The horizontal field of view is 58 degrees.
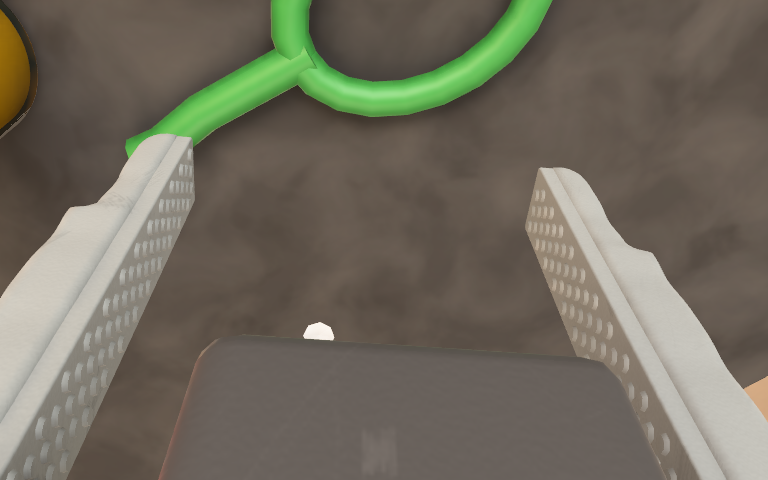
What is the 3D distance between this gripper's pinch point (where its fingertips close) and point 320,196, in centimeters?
17.7

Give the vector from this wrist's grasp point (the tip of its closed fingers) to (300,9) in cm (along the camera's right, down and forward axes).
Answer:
(-2.9, -8.0, 11.5)

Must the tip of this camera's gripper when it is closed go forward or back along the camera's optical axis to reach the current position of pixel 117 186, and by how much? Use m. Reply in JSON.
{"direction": "back", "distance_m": 0.032}

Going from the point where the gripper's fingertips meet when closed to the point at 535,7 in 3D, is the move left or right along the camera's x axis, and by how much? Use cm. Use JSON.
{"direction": "right", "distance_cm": 6.6}

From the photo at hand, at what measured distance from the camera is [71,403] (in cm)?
9.4

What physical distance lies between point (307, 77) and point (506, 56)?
84 mm

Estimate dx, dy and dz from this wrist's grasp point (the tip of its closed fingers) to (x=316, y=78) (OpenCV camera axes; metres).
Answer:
(-0.024, -0.055, 0.127)

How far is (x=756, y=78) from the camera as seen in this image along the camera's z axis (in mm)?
317

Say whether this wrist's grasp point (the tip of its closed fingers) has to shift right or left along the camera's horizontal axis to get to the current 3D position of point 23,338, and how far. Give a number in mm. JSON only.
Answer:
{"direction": "left", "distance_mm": 44}

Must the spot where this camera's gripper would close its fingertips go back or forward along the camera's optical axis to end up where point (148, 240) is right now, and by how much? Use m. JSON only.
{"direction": "back", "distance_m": 0.039}

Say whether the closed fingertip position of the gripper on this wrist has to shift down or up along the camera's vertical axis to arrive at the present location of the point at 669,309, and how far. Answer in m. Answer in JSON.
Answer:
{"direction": "down", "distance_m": 0.025}

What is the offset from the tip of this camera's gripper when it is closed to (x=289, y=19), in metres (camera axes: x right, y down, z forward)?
(-0.034, -0.076, 0.115)

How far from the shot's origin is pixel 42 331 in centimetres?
9.6

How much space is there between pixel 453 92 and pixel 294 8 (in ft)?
0.25

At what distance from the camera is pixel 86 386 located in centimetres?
10.0

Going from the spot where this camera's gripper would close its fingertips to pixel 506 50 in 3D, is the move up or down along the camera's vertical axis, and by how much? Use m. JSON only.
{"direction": "up", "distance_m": 0.066}

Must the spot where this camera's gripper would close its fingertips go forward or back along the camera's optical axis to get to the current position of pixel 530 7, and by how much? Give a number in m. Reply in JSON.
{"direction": "forward", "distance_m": 0.116}

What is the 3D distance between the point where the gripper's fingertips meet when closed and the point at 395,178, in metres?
0.17

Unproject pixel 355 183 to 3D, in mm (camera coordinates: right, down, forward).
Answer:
(-14, -27, 340)
